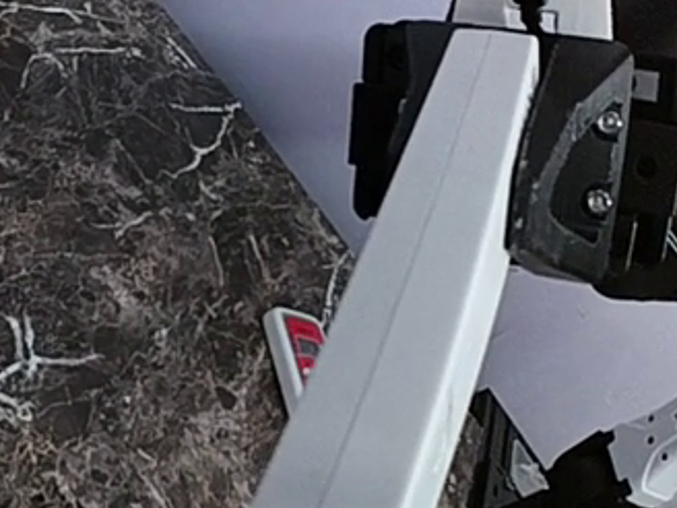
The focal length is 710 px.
- Estimate the distance from the camera to the point at (281, 3).
- Roughly 708 millimeters from the viewpoint.
- Is the camera closer to the point at (91, 352) than to the point at (287, 397)? Reply YES or NO.
- YES
- Judge whether the point at (657, 473) lies more than 940 millimeters away from the camera. Reply YES or NO.
- NO
- Which has the larger depth value, the point at (85, 405) or the point at (254, 149)?
- The point at (254, 149), by depth.
- How far does the point at (91, 352) sit from the point at (31, 480)?
- 86 millimeters or so.
- I want to know how far the point at (657, 473) is from the point at (287, 397).
- They're about 285 millimeters apart.
- What's the distance from my viewpoint to the point at (31, 480)?
- Close to 282 millimeters.
- Using depth, how far is the point at (281, 3) from the point at (254, 149)?
- 182 millimeters
